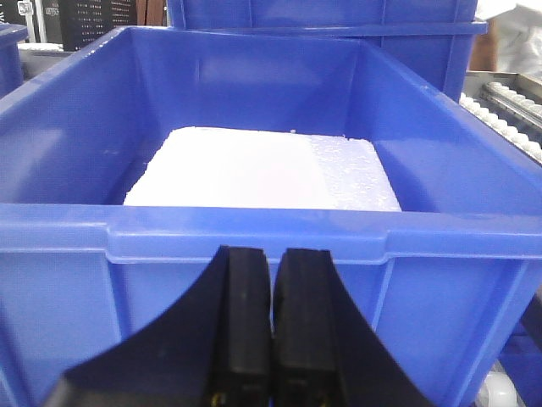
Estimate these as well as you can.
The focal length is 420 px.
How far back from the lens is the blue crate at column 423, row 238? Answer in a sentence.
The z-distance from the camera to the blue crate at column 423, row 238 is 19 cm.
How far back from the lens is the surface at column 301, row 47? Answer in a sentence.
The z-distance from the camera to the surface at column 301, row 47 is 61 cm.
How far back from the lens is the surface at column 301, row 198? Answer in a sentence.
The z-distance from the camera to the surface at column 301, row 198 is 38 cm.
How far back from the lens is the surface at column 400, row 387? Answer in a sentence.
The z-distance from the camera to the surface at column 400, row 387 is 7 cm.
How far back from the lens is the surface at column 347, row 376? Answer in a sentence.
The z-distance from the camera to the surface at column 347, row 376 is 7 cm.
How far back from the lens is the surface at column 351, row 91? Answer in a sentence.
The z-distance from the camera to the surface at column 351, row 91 is 63 cm.
Which one is closer up, the surface at column 252, row 264 or the surface at column 417, row 91? Answer in a sentence.
Between the surface at column 252, row 264 and the surface at column 417, row 91, the one closer to the camera is the surface at column 252, row 264.
